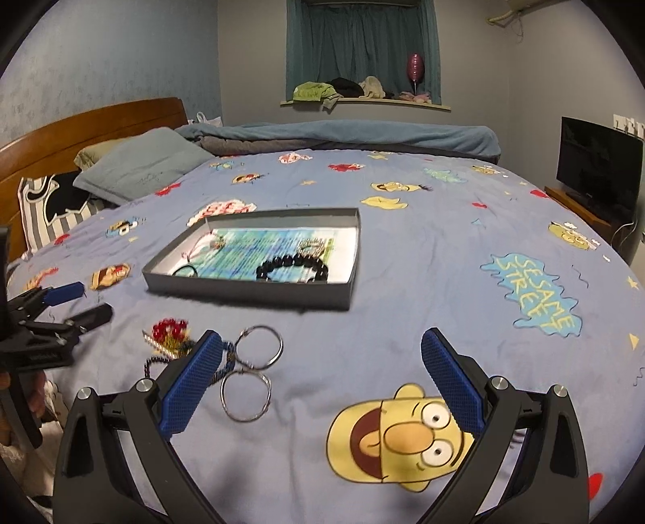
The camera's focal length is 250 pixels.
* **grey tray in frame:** yes
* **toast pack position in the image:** not in the image
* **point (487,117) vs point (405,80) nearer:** point (487,117)
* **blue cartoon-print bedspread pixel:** (444,282)
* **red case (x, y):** not found
